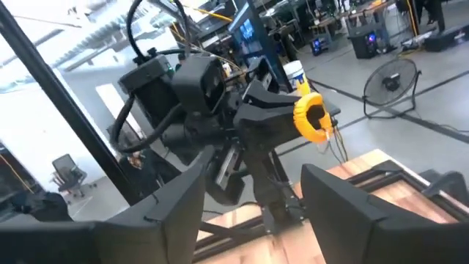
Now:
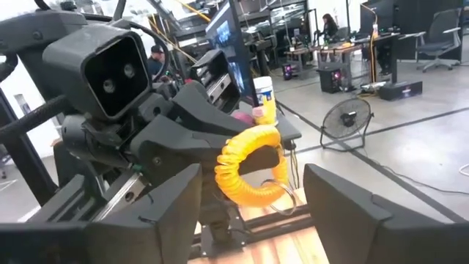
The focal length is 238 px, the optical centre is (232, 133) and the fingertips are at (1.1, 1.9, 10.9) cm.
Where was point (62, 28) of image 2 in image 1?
[160, 68]
